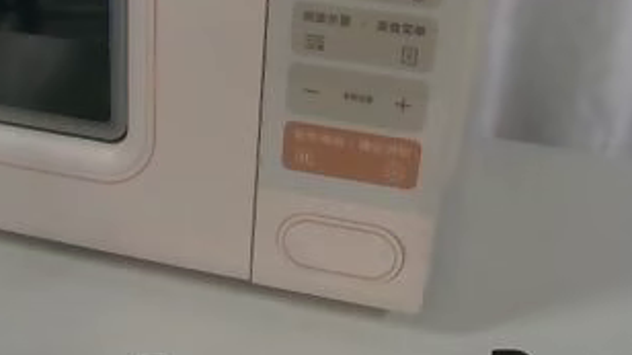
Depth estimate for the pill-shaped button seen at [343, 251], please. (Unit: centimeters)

36.4 centimeters.

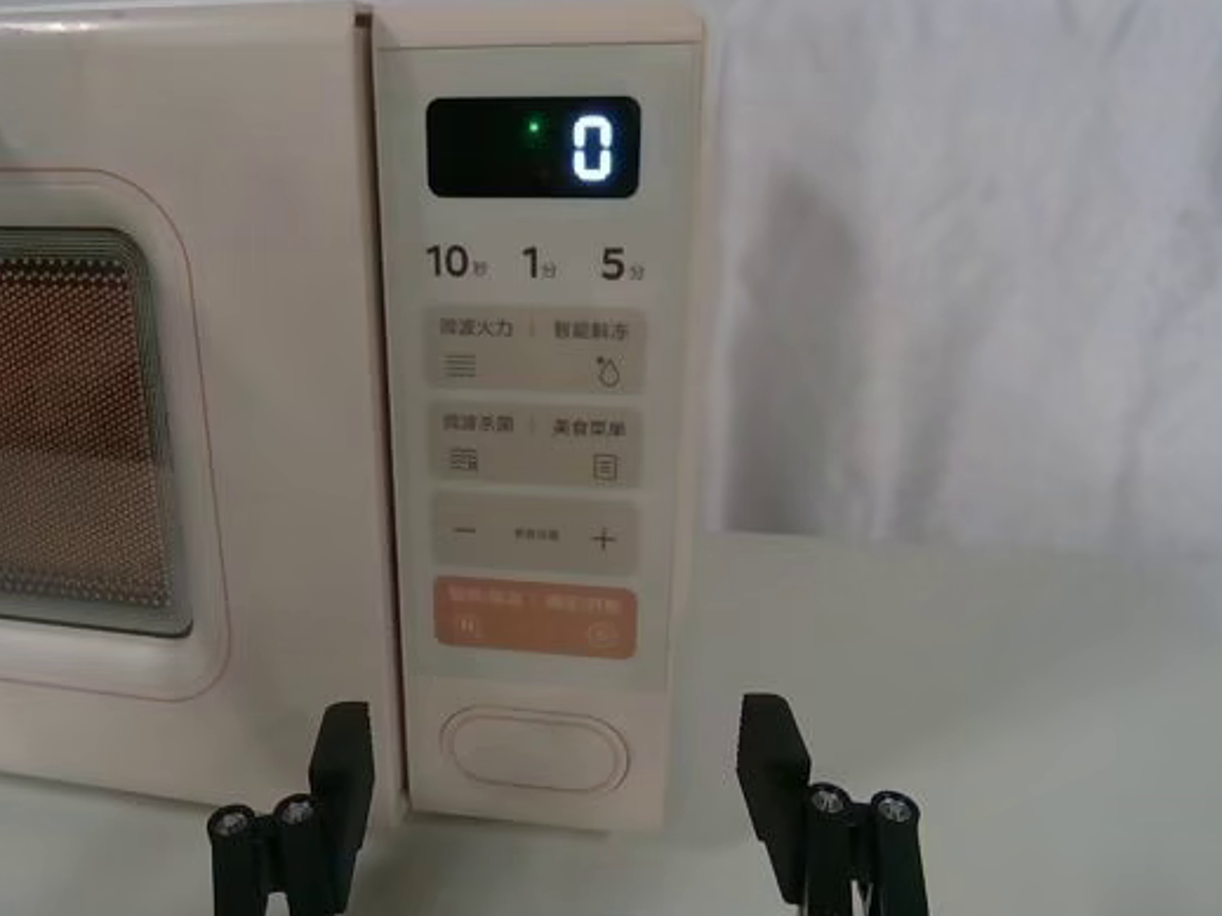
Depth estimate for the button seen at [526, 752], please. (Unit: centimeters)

28.3 centimeters.

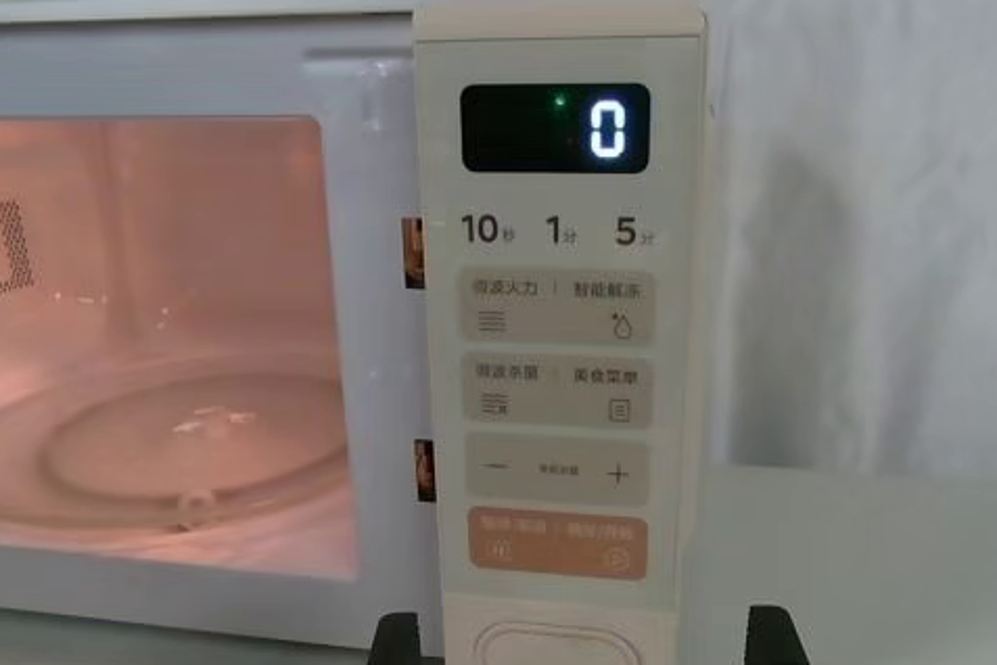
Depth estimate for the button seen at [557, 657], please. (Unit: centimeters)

28.3 centimeters.

